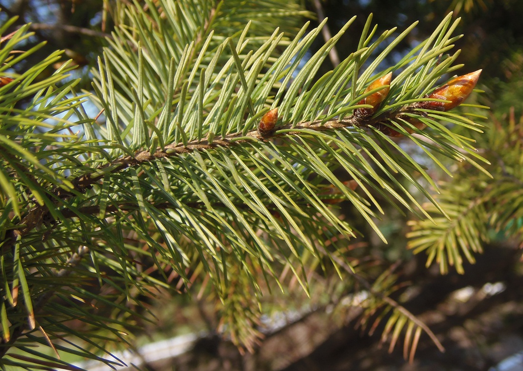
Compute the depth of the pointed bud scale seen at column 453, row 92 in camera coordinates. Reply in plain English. Depth: 8.5 cm.
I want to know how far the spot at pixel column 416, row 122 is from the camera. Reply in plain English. Looks like 8.6 cm.
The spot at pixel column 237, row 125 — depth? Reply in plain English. It's roughly 8.9 cm from the lens.
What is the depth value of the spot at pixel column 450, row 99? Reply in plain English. The depth is 8.5 cm.
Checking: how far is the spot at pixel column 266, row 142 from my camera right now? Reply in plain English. Its depth is about 8.8 cm.
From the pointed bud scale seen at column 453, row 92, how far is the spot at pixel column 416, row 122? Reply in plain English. Around 0.7 cm.
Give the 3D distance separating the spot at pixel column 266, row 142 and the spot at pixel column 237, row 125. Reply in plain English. 0.5 cm
